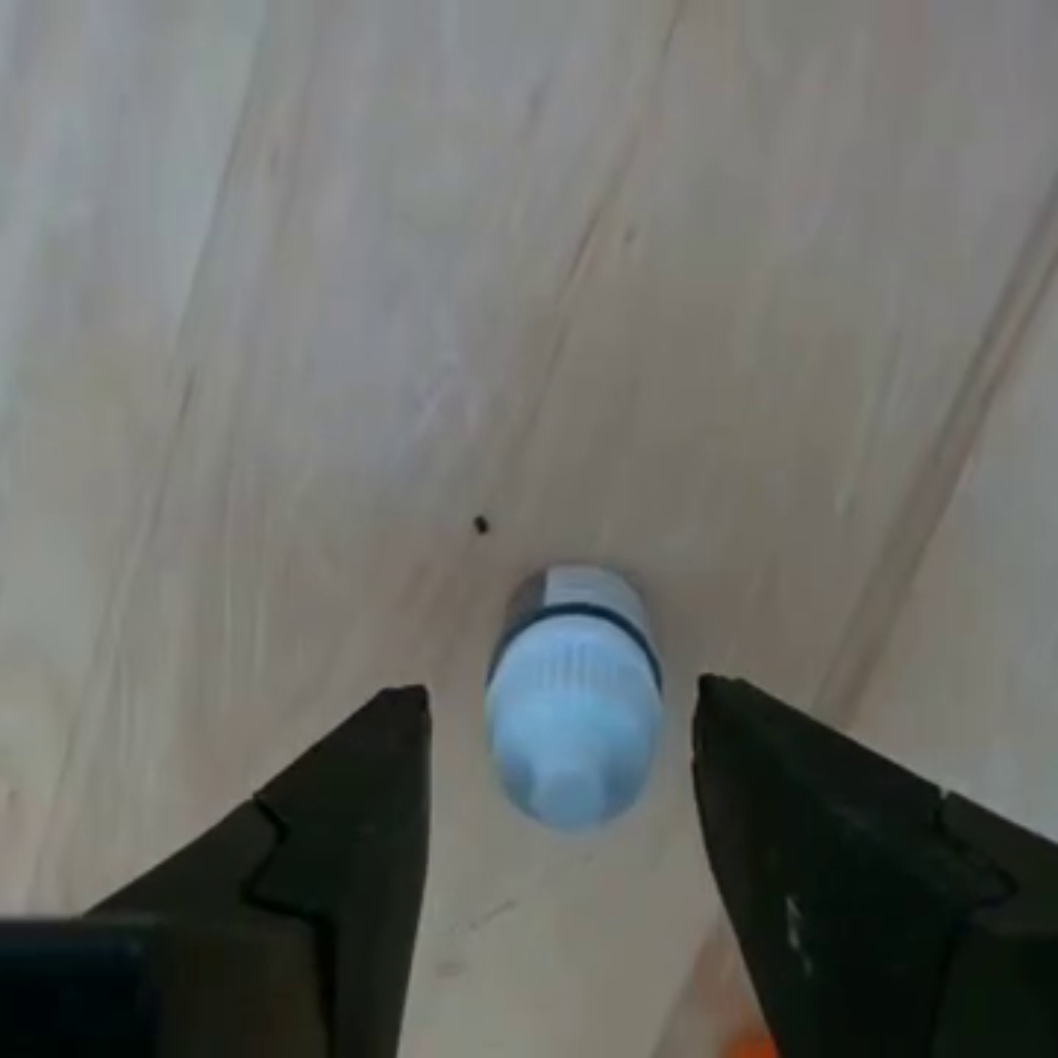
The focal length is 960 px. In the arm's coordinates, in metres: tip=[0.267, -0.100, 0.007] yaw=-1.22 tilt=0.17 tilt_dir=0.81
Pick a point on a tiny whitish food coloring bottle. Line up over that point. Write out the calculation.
Tiny whitish food coloring bottle: at (568, 653)
Where the gripper would land: (554, 705)
Offset right in the picture: about 0.001 m
Offset up in the picture: about 0.009 m
Picture right, in the arm's axes = (cos(yaw), sin(yaw)) = (cos(-1.22), sin(-1.22)) = (0.344, -0.939)
Picture up, in the arm's axes = (-sin(yaw), cos(yaw)) = (0.939, 0.344)
Move = offset right * picture right + offset up * picture up = 0.001 * (0.344, -0.939) + 0.009 * (0.939, 0.344) = (0.009, 0.002) m
Target = tip + move = (0.267, -0.100) + (0.009, 0.002) = (0.276, -0.098) m
Distance to move = sqrt(0.009^2 + 0.002^2) = 0.009 m
Lined up before moving (within 0.02 m)? 0.009 < 0.02, so yes
